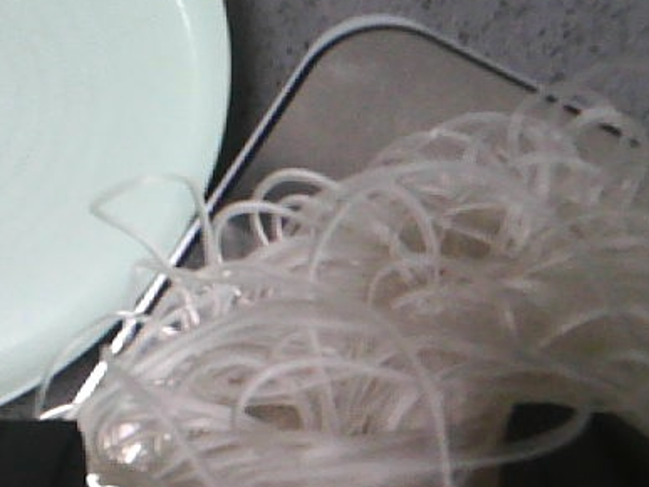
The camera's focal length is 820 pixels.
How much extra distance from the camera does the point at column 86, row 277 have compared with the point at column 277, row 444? 0.111 meters
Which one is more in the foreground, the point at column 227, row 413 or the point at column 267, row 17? the point at column 227, row 413
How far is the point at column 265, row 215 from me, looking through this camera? 0.177 meters
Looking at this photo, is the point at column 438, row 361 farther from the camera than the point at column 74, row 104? no
